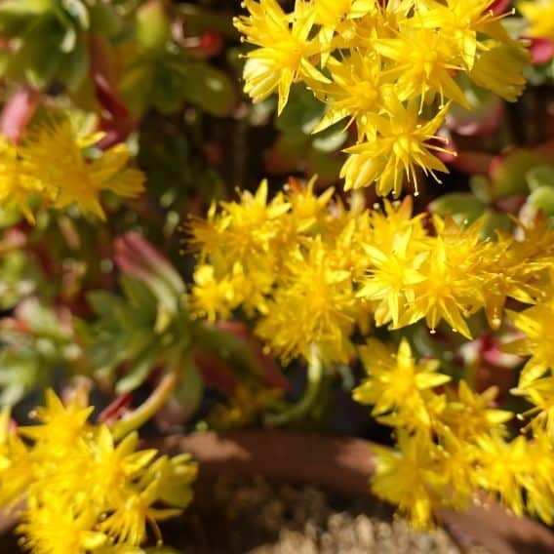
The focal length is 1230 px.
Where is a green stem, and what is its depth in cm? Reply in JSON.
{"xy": [306, 395], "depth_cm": 22.7}
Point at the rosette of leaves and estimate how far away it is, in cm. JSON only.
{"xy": [161, 339], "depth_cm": 21.9}
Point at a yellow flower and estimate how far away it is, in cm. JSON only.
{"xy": [311, 307], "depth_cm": 18.1}
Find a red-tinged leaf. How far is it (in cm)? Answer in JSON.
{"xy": [108, 93], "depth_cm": 21.0}
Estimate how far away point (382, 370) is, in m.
0.187
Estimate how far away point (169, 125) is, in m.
0.246
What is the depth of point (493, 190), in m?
0.203
